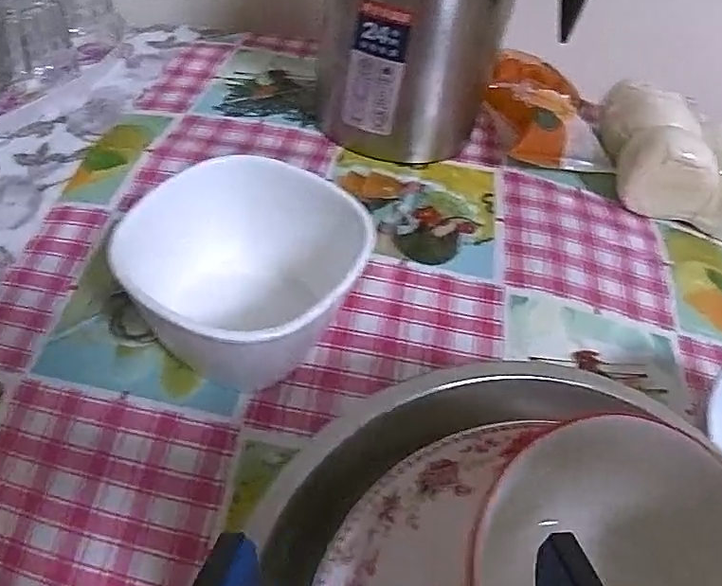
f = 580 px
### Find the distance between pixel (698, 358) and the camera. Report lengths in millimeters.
Around 327 mm.

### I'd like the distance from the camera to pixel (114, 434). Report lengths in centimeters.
That's 24.9 cm.

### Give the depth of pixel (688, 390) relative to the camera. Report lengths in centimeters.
Depth: 30.9 cm.

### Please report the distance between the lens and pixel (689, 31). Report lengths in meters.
Looks like 0.476 m.

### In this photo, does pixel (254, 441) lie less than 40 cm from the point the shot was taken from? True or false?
true

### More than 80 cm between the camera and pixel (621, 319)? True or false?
false

